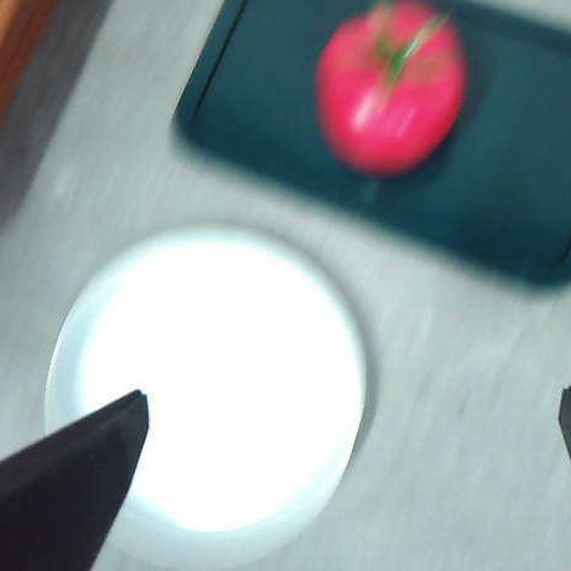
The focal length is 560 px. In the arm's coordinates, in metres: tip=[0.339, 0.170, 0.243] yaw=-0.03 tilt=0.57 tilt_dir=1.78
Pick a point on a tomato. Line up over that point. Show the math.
Tomato: pixel (392, 63)
Going straight down, the gripper lands at: (406, 388)
Gap right in the image ≈ -0.002 m
Gap up in the image ≈ 0.160 m
Image right, in the arm's axes = (cos(yaw), sin(yaw)) = (cos(-0.03), sin(-0.03)) = (1.000, -0.030)
Image up, in the arm's axes = (-sin(yaw), cos(yaw)) = (0.030, 1.000)
Move = gap right · image right + gap up · image up = -0.002 · (1.000, -0.030) + 0.160 · (0.030, 1.000) = (0.003, 0.160) m
New position = tip + move = (0.339, 0.170) + (0.003, 0.160) = (0.342, 0.330) m
Length of the move = √(0.003² + 0.160²) = 0.160 m
Lined up before the move (within 0.02 m)? 0.160 ≥ 0.02, so no
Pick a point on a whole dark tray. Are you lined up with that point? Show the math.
Whole dark tray: pixel (513, 196)
Going straight down, the gripper lands at: (406, 388)
Gap right in the image ≈ 0.065 m
Gap up in the image ≈ 0.113 m
Image right, in the arm's axes = (cos(yaw), sin(yaw)) = (cos(-0.03), sin(-0.03)) = (1.000, -0.030)
Image up, in the arm's axes = (-sin(yaw), cos(yaw)) = (0.030, 1.000)
Move = gap right · image right + gap up · image up = 0.065 · (1.000, -0.030) + 0.113 · (0.030, 1.000) = (0.068, 0.111) m
New position = tip + move = (0.339, 0.170) + (0.068, 0.111) = (0.407, 0.281) m
Length of the move = √(0.068² + 0.111²) = 0.130 m
Lined up (within 0.02 m)? 0.130 ≥ 0.02, so no
